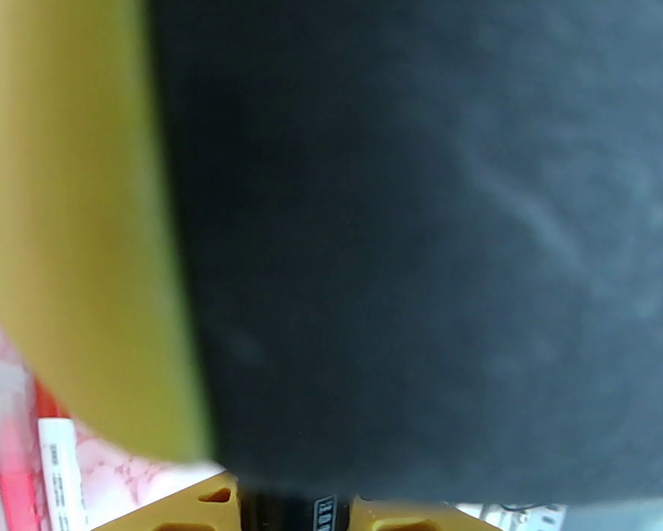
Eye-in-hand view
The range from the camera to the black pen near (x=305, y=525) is 59 mm.
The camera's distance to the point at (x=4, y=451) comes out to 166 mm.
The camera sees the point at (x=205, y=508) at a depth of 75 mm.
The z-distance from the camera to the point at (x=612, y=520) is 333 mm.
